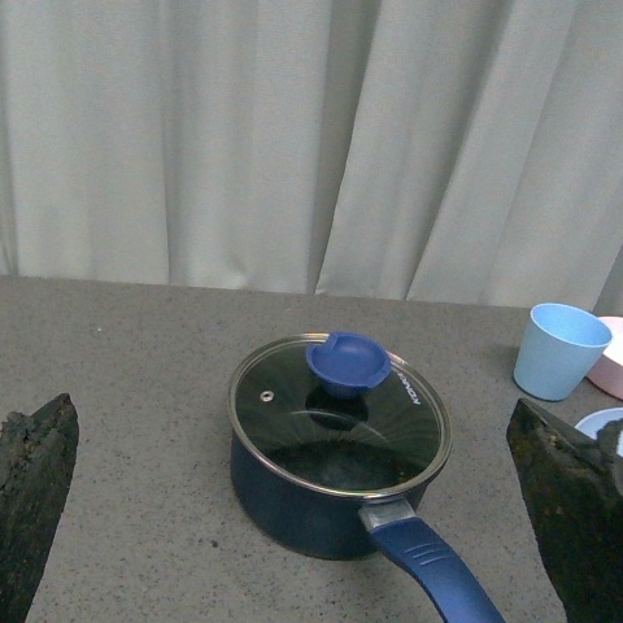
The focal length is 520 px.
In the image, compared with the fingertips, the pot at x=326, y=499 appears lower.
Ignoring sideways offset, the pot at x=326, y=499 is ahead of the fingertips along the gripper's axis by 151 mm.
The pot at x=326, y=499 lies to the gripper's right.
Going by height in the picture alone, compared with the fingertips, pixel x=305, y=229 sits higher.
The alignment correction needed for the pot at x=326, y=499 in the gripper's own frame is 45 mm right and 199 mm down.
